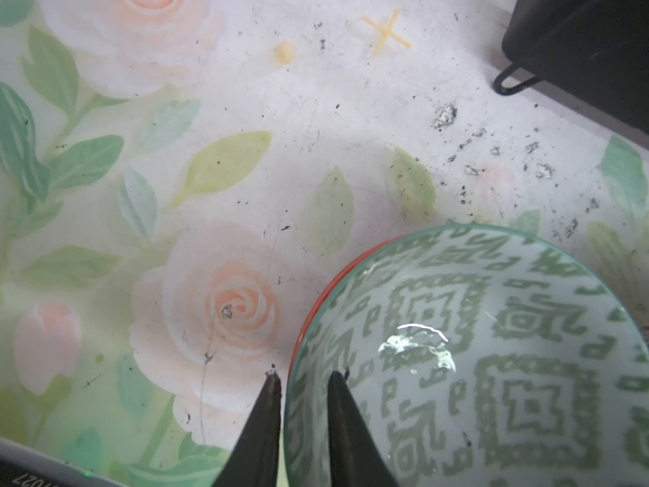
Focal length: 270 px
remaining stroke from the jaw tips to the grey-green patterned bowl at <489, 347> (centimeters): 2.4
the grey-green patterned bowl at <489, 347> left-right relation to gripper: right
